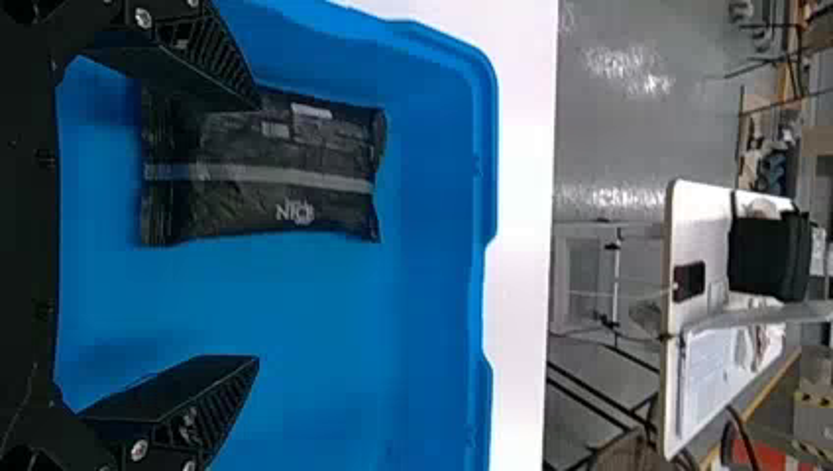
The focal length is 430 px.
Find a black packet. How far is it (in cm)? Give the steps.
Pixel: (268, 171)
Endpoints: (146, 166), (378, 166)
Span in the image = 378 - 146 = 232 px
Physical span: about 13.1 cm
Distance = focal length * physical span / span in the image = 430 * 13.1 / 232 = 24.3 cm
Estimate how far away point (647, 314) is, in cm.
129.0
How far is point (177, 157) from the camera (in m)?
0.208
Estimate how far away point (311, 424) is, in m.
0.282
